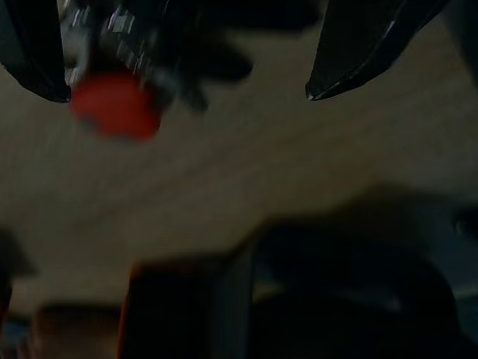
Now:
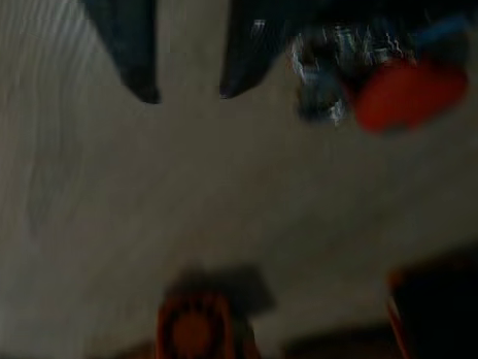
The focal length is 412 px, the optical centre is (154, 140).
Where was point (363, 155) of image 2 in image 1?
[85, 148]
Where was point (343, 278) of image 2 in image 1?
[93, 258]
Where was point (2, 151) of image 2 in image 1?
out of view
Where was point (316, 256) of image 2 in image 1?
[65, 233]
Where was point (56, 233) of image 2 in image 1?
out of view
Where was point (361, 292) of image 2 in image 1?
[111, 275]
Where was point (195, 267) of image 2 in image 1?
out of view
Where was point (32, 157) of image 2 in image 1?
out of view
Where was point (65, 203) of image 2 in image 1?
out of view
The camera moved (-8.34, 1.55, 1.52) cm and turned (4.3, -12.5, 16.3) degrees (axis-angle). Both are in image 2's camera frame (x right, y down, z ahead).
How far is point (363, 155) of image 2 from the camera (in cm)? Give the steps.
In image 1: (85, 148)
Lens distortion: small
Without the rotation = (85, 148) rotated by (-4.3, 12.5, -16.3) degrees = (184, 185)
Shift in x = 184 - 363 = -179 px
Pixels from centre = 184 - 154 = 30 px
Depth = (focal length * move right - pixels from centre * move ahead) / shift = (412 * (-8.34) - 30 * 1.52) / (-179) = (-3436.08 - 45.6) / (-179) = -3481.68 / (-179) = 19.5 cm
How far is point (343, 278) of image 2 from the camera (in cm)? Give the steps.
In image 1: (93, 258)
Lens distortion: small
Without the rotation = (93, 258) rotated by (-4.3, 12.5, -16.3) degrees = (223, 292)
Shift in x = 223 - 343 = -120 px
Pixels from centre = 223 - 154 = 69 px
Depth = (focal length * move right - pixels from centre * move ahead) / shift = (412 * (-8.34) - 69 * 1.52) / (-120) = (-3436.08 - 104.88) / (-120) = -3540.96 / (-120) = 29.5 cm
